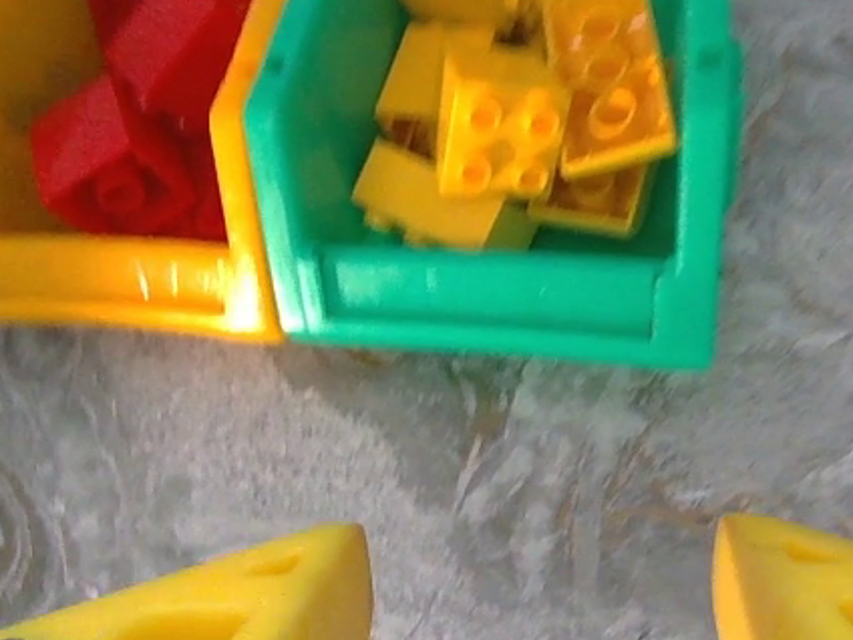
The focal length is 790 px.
The gap from the gripper tips to the yellow bin at (89,270) is around 20 centimeters.
The green bin at (493,294) sits 21 centimeters from the camera.
To be in line with the green bin at (493,294), the fingertips should slide 1 centimeter left.
